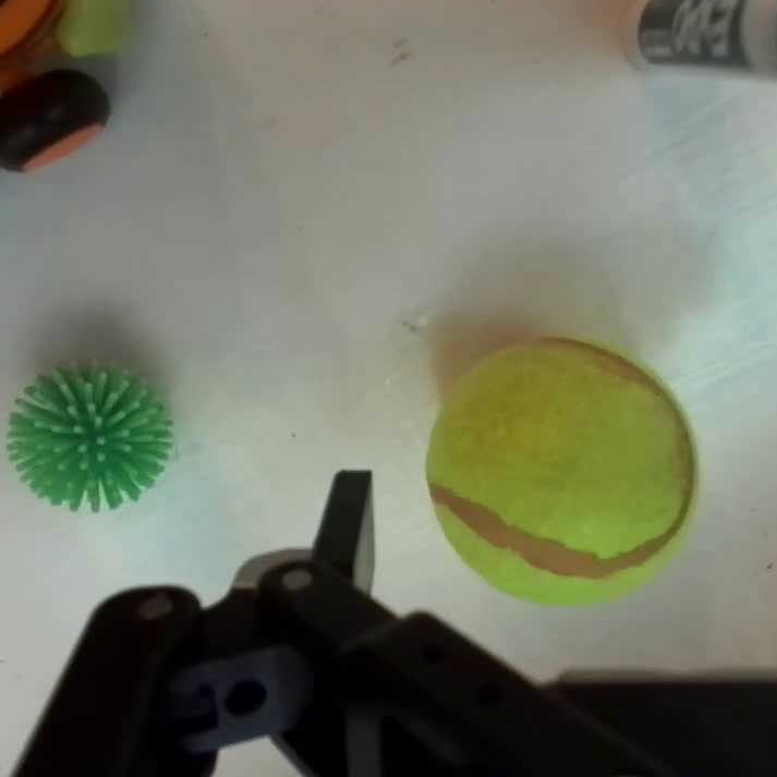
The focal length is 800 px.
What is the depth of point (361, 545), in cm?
13.0
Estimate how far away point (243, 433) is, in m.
0.220
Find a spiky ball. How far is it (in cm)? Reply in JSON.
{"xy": [89, 438], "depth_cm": 19.4}
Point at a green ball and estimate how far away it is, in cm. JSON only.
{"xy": [561, 473], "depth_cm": 15.7}
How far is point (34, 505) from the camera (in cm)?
23.1
